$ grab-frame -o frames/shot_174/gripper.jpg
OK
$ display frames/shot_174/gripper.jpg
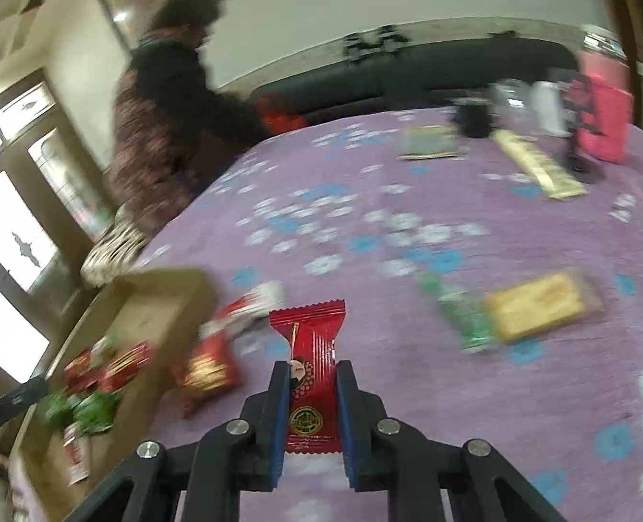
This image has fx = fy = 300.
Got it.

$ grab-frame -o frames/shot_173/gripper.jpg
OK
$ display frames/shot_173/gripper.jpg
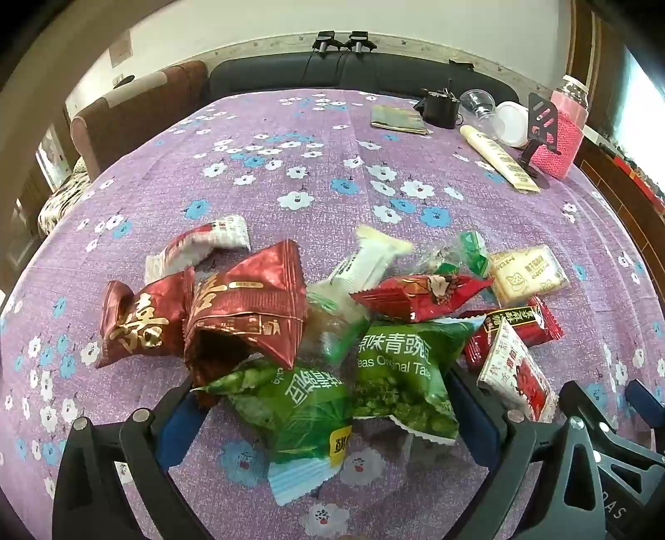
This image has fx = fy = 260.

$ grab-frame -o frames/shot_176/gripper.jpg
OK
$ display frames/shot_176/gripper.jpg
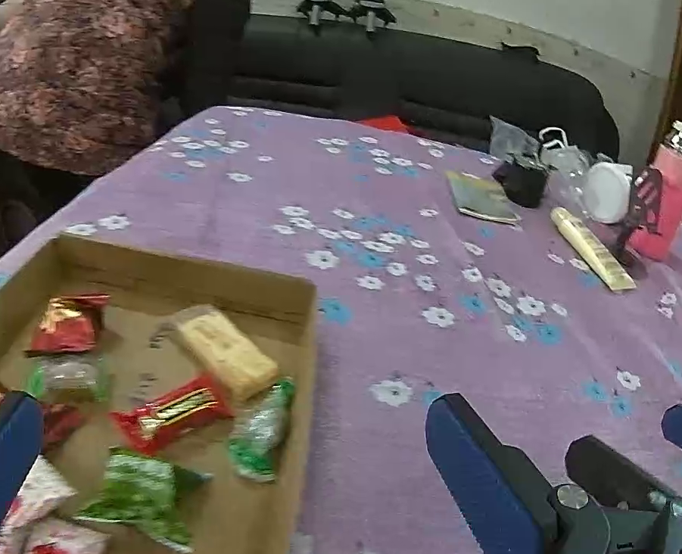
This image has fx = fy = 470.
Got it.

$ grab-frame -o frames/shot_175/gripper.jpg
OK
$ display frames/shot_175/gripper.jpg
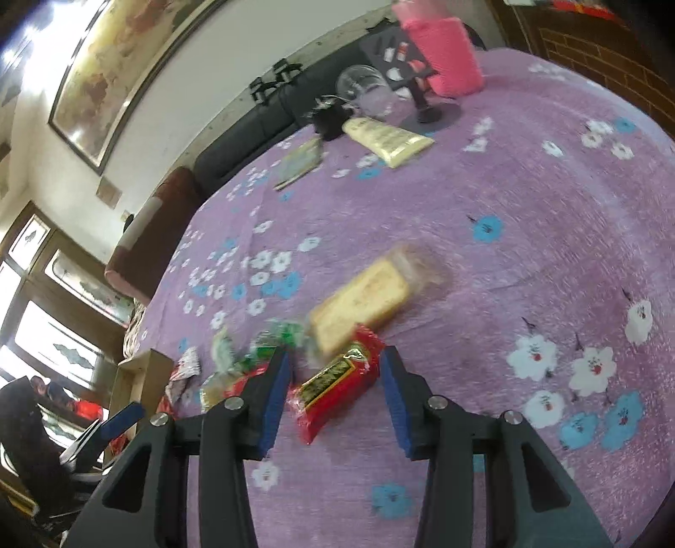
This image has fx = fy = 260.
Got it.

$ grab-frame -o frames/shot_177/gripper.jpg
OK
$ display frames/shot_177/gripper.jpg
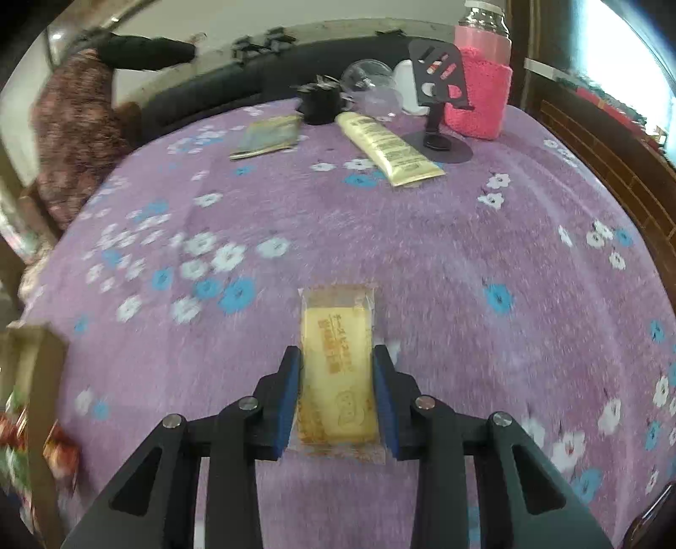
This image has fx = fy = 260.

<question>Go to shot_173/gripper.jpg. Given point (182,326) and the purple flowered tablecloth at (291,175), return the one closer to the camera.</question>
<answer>That's point (182,326).</answer>
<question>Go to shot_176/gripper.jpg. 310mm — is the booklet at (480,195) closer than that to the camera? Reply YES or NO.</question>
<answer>NO</answer>
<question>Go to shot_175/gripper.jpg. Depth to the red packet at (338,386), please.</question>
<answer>Estimated at 125mm.</answer>
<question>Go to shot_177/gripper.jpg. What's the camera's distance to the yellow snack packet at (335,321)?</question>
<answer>It's roughly 126mm from the lens.</answer>
